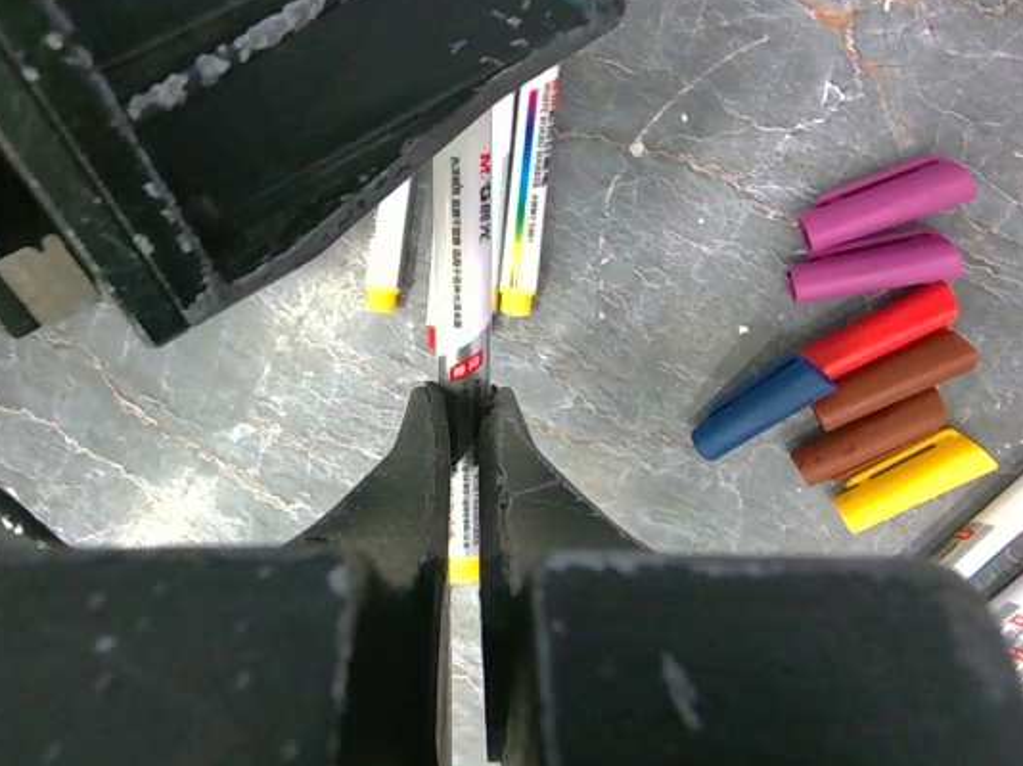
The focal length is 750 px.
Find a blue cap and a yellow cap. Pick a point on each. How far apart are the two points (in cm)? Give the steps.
Blue cap: at (795, 383), depth ≈ 19.7 cm
Yellow cap: at (945, 460), depth ≈ 20.2 cm
Gap in the image plane ≈ 4.9 cm
Depth gap = 20.2 - 19.7 = 0.5 cm
Straight-line distance = sqrt(gap in the image plane^2 + depth gap^2) = sqrt(4.9^2 + 0.5^2) = 4.9 cm
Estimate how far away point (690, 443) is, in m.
0.224
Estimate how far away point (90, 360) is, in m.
0.259
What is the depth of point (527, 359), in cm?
22.9
